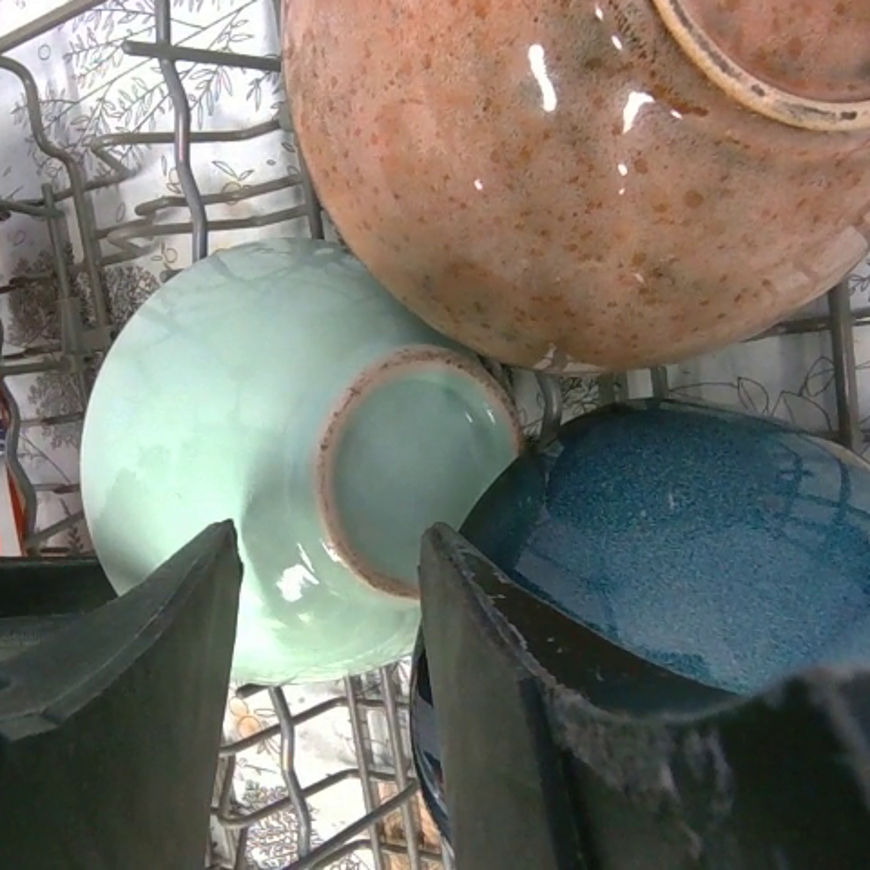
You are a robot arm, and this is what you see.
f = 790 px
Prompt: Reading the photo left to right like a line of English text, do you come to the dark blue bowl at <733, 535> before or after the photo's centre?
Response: After

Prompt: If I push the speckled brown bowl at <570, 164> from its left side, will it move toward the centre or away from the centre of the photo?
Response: Away from the centre

